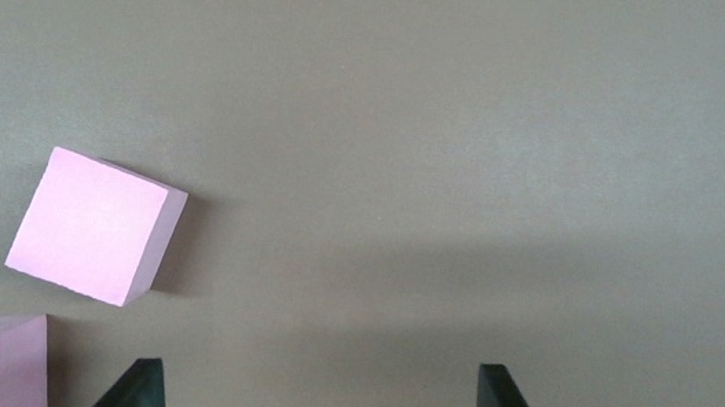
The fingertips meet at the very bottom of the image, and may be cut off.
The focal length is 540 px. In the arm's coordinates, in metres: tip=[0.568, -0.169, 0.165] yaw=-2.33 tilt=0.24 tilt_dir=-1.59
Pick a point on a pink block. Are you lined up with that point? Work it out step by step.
Pink block: at (98, 224)
Where the gripper would land: (292, 309)
Error right in the picture ≈ -0.097 m
Error up in the picture ≈ 0.054 m
Picture right, in the arm's axes = (cos(yaw), sin(yaw)) = (cos(-2.33), sin(-2.33)) = (-0.688, -0.725)
Picture up, in the arm's axes = (-sin(yaw), cos(yaw)) = (0.725, -0.688)
Move = error right × picture right + error up × picture up = -0.097 × (-0.688, -0.725) + 0.054 × (0.725, -0.688) = (0.106, 0.033) m
Target = tip + move = (0.568, -0.169) + (0.106, 0.033) = (0.674, -0.136) m
Length of the move = √(0.106² + 0.033²) = 0.111 m
Lined up (within 0.02 m)? 0.111 ≥ 0.02, so no
